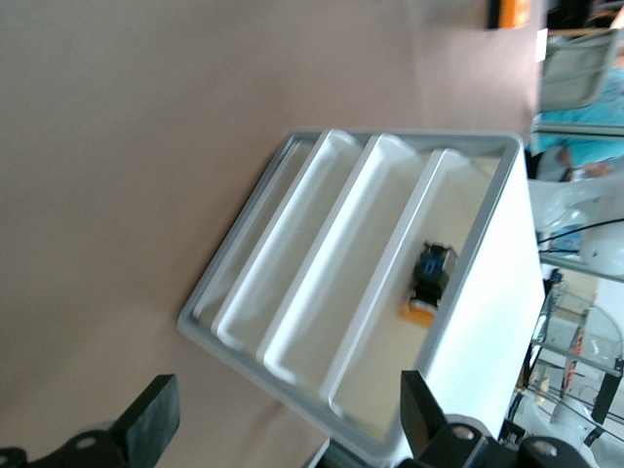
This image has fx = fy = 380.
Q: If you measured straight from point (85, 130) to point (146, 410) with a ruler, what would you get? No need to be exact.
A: approximately 30 centimeters
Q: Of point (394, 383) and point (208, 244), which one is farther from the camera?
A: point (208, 244)
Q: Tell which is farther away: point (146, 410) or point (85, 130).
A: point (85, 130)
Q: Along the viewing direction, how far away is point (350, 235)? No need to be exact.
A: approximately 39 centimeters
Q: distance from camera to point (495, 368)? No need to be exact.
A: approximately 40 centimeters
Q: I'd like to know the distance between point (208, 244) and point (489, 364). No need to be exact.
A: approximately 33 centimeters
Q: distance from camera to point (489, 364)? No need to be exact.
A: approximately 38 centimeters
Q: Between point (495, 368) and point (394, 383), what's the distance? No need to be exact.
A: approximately 15 centimeters
